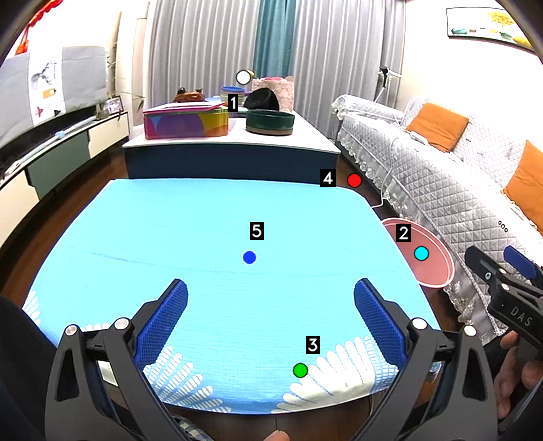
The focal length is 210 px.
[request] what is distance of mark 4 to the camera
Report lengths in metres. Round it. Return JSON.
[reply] {"estimate_m": 1.39}
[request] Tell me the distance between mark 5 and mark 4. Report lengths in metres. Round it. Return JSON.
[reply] {"estimate_m": 1.29}
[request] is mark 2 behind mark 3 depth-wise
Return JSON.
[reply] {"estimate": true}
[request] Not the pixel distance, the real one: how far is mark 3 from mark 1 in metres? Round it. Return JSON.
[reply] {"estimate_m": 2.36}
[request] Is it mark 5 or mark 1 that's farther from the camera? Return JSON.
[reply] {"estimate": "mark 1"}
